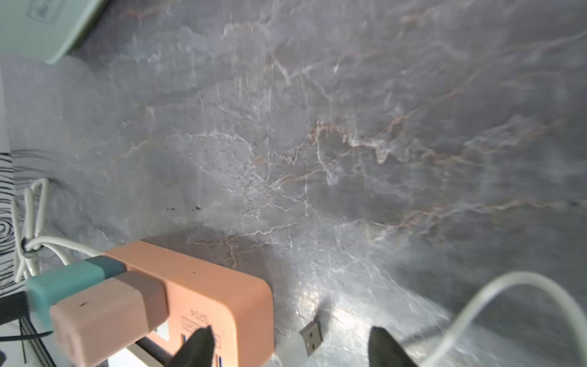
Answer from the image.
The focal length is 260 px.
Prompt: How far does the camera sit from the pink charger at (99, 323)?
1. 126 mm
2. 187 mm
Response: 1

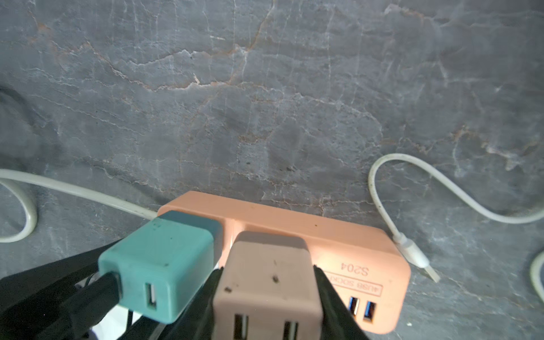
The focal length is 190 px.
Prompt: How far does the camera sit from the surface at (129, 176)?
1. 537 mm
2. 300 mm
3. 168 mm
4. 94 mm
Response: 3

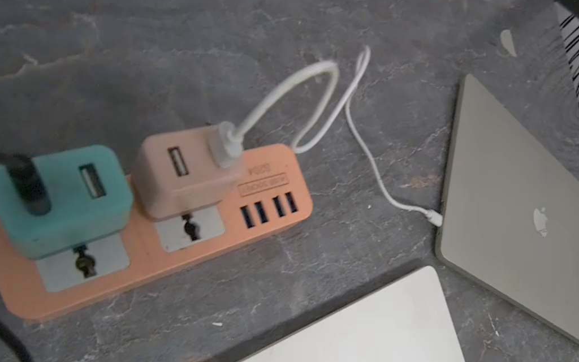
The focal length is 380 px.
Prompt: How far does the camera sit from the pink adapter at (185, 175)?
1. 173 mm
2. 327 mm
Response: 1

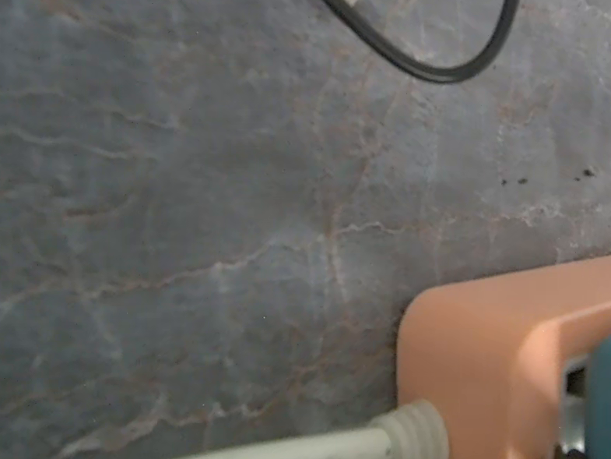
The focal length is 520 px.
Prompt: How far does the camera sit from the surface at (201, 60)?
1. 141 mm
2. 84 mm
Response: 2

